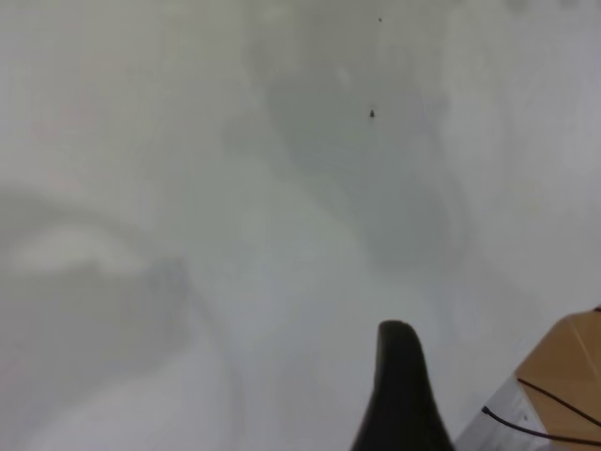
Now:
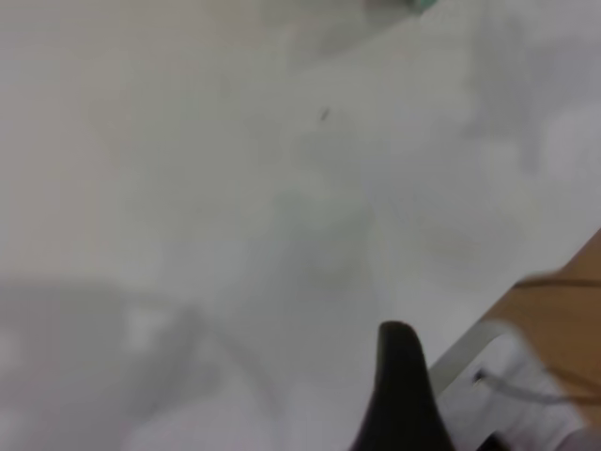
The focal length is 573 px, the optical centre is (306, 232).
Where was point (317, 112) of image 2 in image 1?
[360, 110]
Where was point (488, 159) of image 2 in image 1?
[538, 175]
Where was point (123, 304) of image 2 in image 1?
[111, 360]
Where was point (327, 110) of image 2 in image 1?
[371, 108]
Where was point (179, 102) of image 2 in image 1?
[194, 89]
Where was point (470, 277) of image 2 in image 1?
[510, 314]
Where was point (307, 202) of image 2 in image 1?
[342, 224]
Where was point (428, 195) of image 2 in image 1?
[475, 218]
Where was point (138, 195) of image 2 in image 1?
[136, 213]
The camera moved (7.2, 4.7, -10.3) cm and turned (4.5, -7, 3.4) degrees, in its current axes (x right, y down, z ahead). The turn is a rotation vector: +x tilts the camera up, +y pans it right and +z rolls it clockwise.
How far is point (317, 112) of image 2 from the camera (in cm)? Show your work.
Same point in image 1: (360, 110)
Lens distortion: small
Without the rotation = (360, 110) rotated by (-4.5, 7, -3.4) degrees = (424, 150)
Parallax in x = 424 − 317 = 107 px
Pixels from centre = 424 − 306 = 118 px
Depth = (focal length × move right − pixels from centre × move ahead) ÷ parallax = (573 × 7.2 − 118 × (-10.3)) ÷ 107 = (4125.6 − (-1215.4)) ÷ 107 = 5341 ÷ 107 = 49.9 cm
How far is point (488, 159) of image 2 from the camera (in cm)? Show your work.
Same point in image 1: (538, 175)
Lens distortion: small
Without the rotation = (538, 175) rotated by (-4.5, 7, -3.4) degrees = (620, 202)
Parallax in x = 620 − 488 = 132 px
Pixels from centre = 620 − 306 = 314 px
Depth = (focal length × move right − pixels from centre × move ahead) ÷ parallax = (573 × 7.2 − 314 × (-10.3)) ÷ 132 = (4125.6 − (-3234.2)) ÷ 132 = 7359.8 ÷ 132 = 55.8 cm
